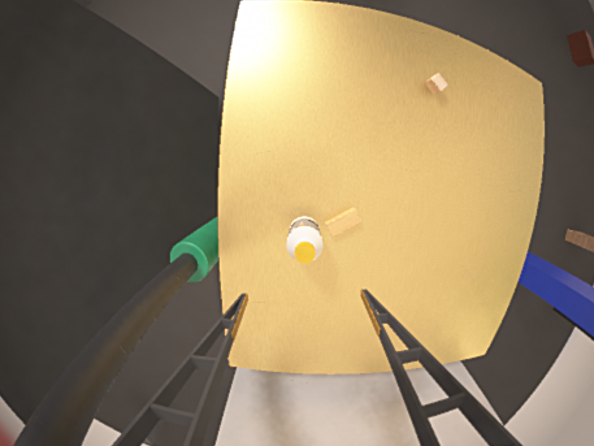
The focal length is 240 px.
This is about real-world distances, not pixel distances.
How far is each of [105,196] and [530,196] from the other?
110.6 cm

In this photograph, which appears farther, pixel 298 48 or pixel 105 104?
pixel 105 104

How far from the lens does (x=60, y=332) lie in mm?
303

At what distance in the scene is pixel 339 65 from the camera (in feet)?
1.231

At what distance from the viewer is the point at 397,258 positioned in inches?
18.21

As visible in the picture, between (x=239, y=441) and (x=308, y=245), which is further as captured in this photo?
(x=239, y=441)

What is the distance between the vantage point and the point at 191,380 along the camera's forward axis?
172.7 cm

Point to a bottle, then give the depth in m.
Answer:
[304,239], 0.352 m

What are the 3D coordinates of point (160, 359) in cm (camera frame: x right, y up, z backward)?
(-123.0, -121.5, -168.1)

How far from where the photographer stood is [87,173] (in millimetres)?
405

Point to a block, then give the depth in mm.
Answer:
(343, 221), 428 mm

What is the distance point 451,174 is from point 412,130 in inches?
4.92

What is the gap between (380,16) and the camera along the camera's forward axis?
13.43 inches

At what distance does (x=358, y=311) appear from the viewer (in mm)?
495

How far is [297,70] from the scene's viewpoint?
0.380 metres

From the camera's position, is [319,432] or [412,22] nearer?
[412,22]

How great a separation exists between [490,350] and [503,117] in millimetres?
2461

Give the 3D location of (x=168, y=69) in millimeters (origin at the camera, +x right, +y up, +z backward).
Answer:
(-456, 536, -644)

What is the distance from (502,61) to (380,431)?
1.002 m
